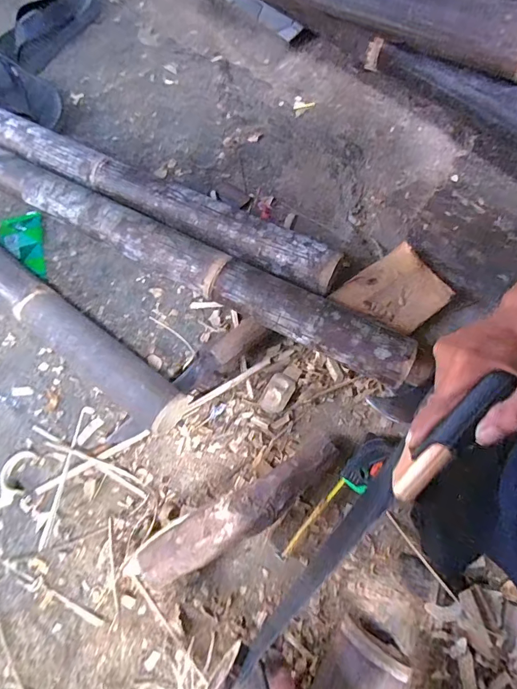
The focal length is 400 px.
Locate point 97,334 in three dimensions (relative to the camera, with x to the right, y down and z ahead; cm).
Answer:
(-22.9, -1.4, 56.3)

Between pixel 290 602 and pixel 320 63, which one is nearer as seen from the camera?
pixel 290 602

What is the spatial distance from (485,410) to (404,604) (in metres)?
0.308

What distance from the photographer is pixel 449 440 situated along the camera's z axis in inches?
13.66

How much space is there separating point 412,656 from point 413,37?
83.2 centimetres

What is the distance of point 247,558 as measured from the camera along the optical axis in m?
0.533

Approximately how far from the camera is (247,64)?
2.555 ft

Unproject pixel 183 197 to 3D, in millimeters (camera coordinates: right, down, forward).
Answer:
(-117, -227, 605)

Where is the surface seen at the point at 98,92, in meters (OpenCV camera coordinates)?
(-0.325, -0.513, 0.790)

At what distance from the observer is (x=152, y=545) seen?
497mm

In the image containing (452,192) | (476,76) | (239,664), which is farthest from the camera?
(452,192)

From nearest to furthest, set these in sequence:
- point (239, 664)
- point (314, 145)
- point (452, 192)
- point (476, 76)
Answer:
point (239, 664)
point (476, 76)
point (452, 192)
point (314, 145)

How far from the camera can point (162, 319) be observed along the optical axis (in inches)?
25.26

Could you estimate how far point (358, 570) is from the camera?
20.21 inches

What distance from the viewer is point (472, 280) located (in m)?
0.627

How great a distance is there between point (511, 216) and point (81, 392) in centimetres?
73.2

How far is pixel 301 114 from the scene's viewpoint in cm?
73.2

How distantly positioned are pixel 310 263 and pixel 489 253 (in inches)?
11.67

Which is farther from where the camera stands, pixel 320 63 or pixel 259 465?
pixel 320 63

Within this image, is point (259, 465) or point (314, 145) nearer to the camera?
point (259, 465)

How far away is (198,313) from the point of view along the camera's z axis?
0.641m

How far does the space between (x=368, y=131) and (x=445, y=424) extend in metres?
0.590

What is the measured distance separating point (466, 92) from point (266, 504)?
0.663 meters
